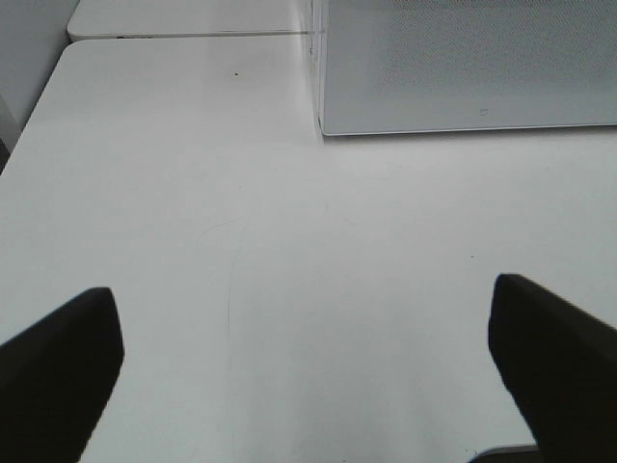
In terms of distance to the camera, between the spot at column 60, row 99 and the spot at column 289, row 178 the larger belongs to the spot at column 60, row 99.
Comparing how far the microwave at column 463, row 68 and the spot at column 344, row 362 are from the camera, the nearer is the spot at column 344, row 362.
Relative to the camera, the spot at column 381, row 416 sits at a depth of 0.334 metres.
From the lens, the spot at column 456, row 331 is about 0.376 metres away.
The real-world distance between the microwave at column 463, row 68 and the spot at column 456, row 331 is approximately 0.253 metres.
In camera coordinates, the spot at column 431, row 387 has a depth of 0.347 metres.
From the look of it, the spot at column 291, row 79 is 0.621 metres from the camera.
